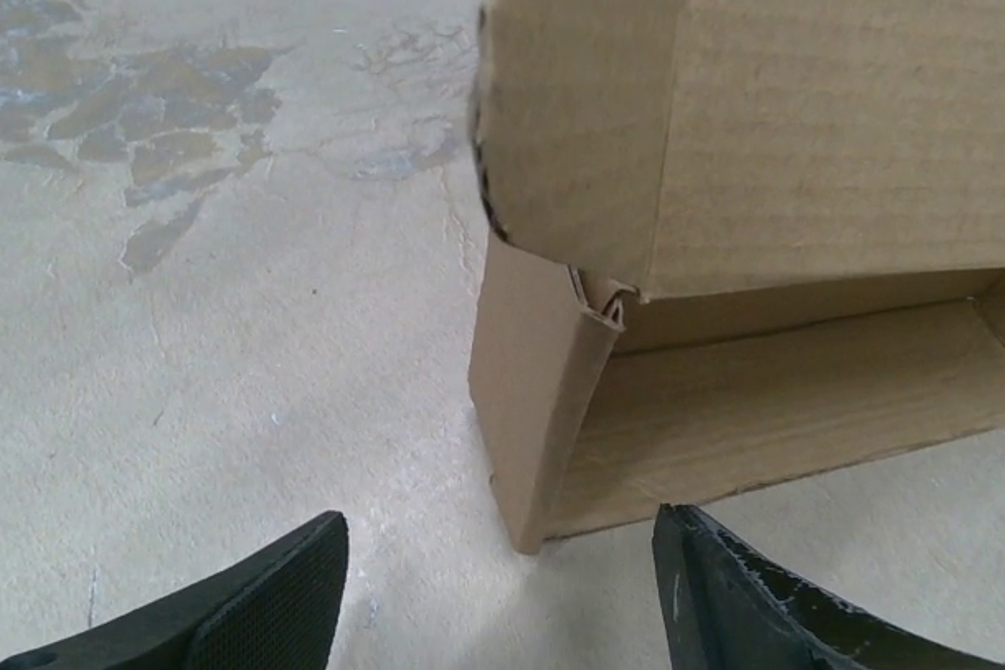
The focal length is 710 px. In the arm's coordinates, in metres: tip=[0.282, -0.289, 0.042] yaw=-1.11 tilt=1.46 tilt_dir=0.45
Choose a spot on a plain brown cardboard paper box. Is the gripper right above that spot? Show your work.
Plain brown cardboard paper box: pixel (807, 188)
Spot straight below the gripper: (510, 518)
Offset right in the image ≈ 0.035 m
Offset up in the image ≈ 0.012 m
Image right, in the arm's axes = (cos(yaw), sin(yaw)) = (cos(-1.11), sin(-1.11)) = (0.445, -0.896)
Image up, in the arm's axes = (-sin(yaw), cos(yaw)) = (0.896, 0.445)
Move = offset right * image right + offset up * image up = 0.035 * (0.445, -0.896) + 0.012 * (0.896, 0.445) = (0.026, -0.026) m
New position = tip + move = (0.282, -0.289) + (0.026, -0.026) = (0.308, -0.315) m
Length of the move = sqrt(0.026^2 + (-0.026)^2) = 0.037 m
Lined up (within 0.02 m)? 0.037 >= 0.02, so no
